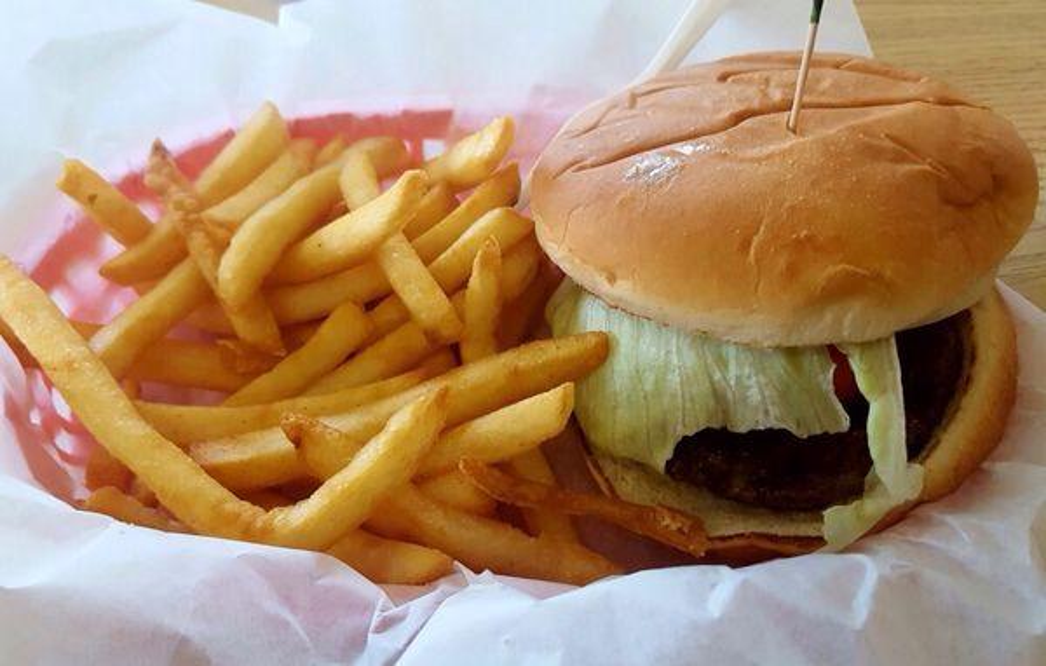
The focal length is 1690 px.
Depth estimate for the top bun at [787, 199], please.
A) 1154 millimetres
B) 641 millimetres
C) 356 millimetres
C)
How far apart are the bottom bun at [806, 527] and the top bun at [787, 199] in real space, point to point?
A) 106 millimetres
B) 72 millimetres
B)
How far is the french fry at [459, 403] from me, looking through this camera?
A) 746 millimetres
B) 369 millimetres
B)
How far is the french fry at [459, 403] from the burger at [787, 293]?
A) 75 millimetres
B) 36 millimetres
C) 325 millimetres
D) 156 millimetres
A)
The beef patty: more than 600 millimetres from the lens or not?
A) Yes
B) No
B)
What's the range from the camera to the bottom bun at [806, 527]?
A) 614 millimetres
B) 368 millimetres
B)
